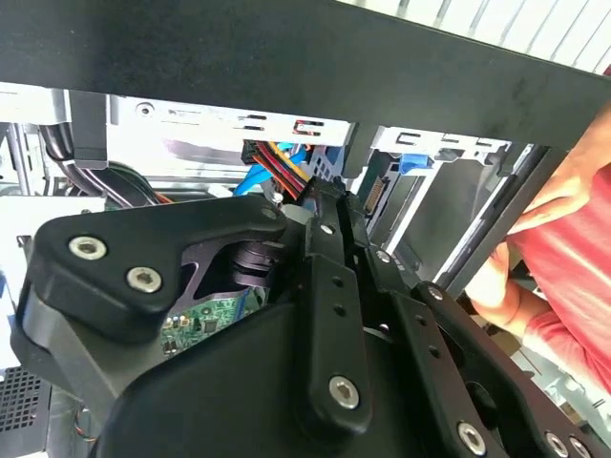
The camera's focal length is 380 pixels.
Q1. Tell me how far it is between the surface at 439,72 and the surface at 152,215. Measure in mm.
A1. Around 111 mm.

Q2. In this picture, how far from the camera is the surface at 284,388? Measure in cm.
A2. Approximately 7.0 cm.

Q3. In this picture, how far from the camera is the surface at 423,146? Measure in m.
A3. The camera is 0.165 m from the surface at 423,146.

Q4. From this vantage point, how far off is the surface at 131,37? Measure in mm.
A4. Close to 96 mm.

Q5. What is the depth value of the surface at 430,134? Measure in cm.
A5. 16.1 cm, roughly.

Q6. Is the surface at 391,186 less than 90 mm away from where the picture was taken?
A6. No

